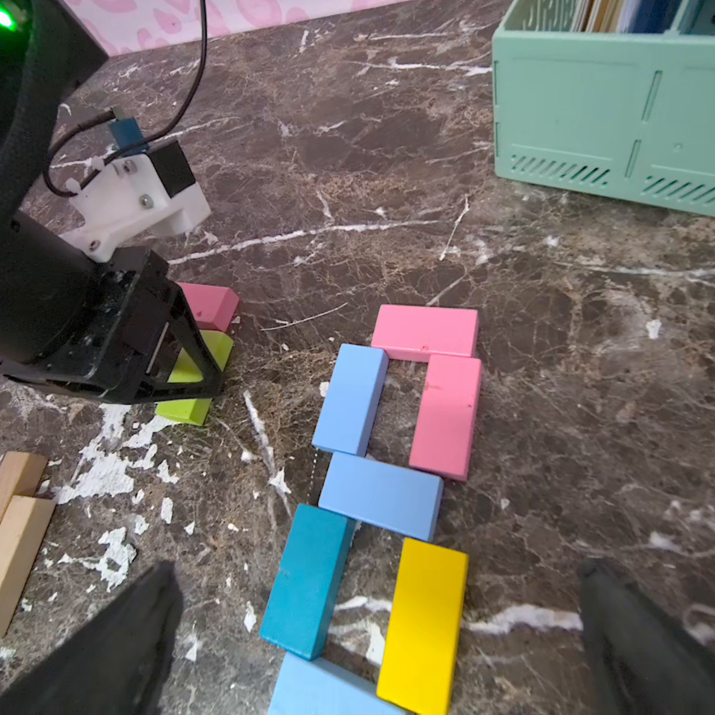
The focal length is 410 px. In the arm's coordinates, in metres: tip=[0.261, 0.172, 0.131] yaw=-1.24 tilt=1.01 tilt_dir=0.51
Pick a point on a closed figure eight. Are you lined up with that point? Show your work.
Closed figure eight: at (381, 495)
Spot straight below the gripper: (443, 595)
Gap right in the picture ~ -0.028 m
Gap up in the picture ~ 0.042 m
Picture right, in the arm's axes = (cos(yaw), sin(yaw)) = (cos(-1.24), sin(-1.24)) = (0.325, -0.946)
Picture up, in the arm's axes = (-sin(yaw), cos(yaw)) = (0.946, 0.325)
Move = gap right * picture right + gap up * picture up = -0.028 * (0.325, -0.946) + 0.042 * (0.946, 0.325) = (0.031, 0.040) m
Target = tip + move = (0.261, 0.172) + (0.031, 0.040) = (0.292, 0.212) m
Length of the move = sqrt(0.031**2 + 0.040**2) = 0.051 m
Lined up (within 0.02 m)? 0.051 >= 0.02, so no
